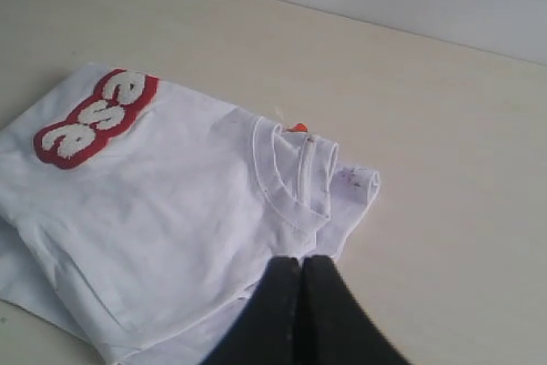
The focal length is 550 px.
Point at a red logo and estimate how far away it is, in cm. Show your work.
Pixel: (107, 113)
Edge pixels: (45, 162), (148, 75)
Size in pixels = √((148 - 45)² + (162 - 75)²) = 135 px
Physical size ≈ 12.2 cm
Depth = focal length × physical size / size in pixels = 550 × 12.2 / 135 = 49.7 cm
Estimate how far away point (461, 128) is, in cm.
55.1
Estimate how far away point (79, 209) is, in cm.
43.1
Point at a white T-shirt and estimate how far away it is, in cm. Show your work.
Pixel: (127, 211)
Edge pixels: (73, 332), (209, 98)
Size in pixels = √((209 - 73)² + (332 - 98)²) = 271 px
Physical size ≈ 22.8 cm
Depth = focal length × physical size / size in pixels = 550 × 22.8 / 271 = 46.3 cm
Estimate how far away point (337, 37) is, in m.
0.670
